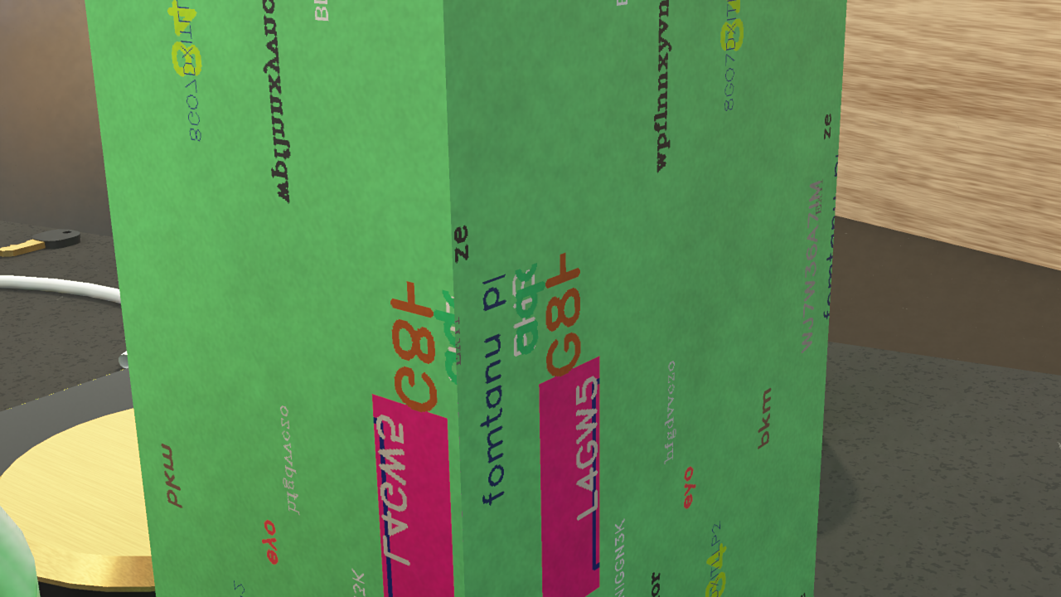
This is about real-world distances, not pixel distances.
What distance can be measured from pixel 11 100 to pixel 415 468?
9.673 feet

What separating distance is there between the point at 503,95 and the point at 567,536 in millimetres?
60

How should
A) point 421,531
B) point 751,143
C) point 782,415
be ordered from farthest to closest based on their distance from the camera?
point 782,415 > point 751,143 > point 421,531

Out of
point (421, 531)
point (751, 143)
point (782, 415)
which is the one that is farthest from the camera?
point (782, 415)

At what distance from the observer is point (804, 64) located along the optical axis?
0.195m

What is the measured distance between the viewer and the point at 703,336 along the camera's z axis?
0.612ft

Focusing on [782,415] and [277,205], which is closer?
[277,205]

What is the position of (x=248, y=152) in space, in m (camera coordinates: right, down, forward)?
(-0.035, -0.018, 0.160)

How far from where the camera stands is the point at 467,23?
0.136m

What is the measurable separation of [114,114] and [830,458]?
23.4 centimetres

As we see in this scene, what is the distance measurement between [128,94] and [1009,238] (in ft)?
9.475

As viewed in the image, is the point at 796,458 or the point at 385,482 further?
the point at 796,458

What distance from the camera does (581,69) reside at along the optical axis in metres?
0.153

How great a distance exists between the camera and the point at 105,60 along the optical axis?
174 millimetres

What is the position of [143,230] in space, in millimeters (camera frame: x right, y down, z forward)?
(-53, -9, 179)

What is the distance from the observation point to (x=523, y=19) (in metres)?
0.143

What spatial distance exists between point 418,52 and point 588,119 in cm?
2.7

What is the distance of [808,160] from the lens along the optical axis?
7.95 inches

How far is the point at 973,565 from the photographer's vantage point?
29.7 centimetres

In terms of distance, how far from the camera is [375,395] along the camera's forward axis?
0.510ft

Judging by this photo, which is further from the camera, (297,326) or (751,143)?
(751,143)

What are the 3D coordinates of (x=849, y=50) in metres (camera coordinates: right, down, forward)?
(0.761, -0.593, 3.097)

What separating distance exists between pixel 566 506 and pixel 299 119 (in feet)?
0.195
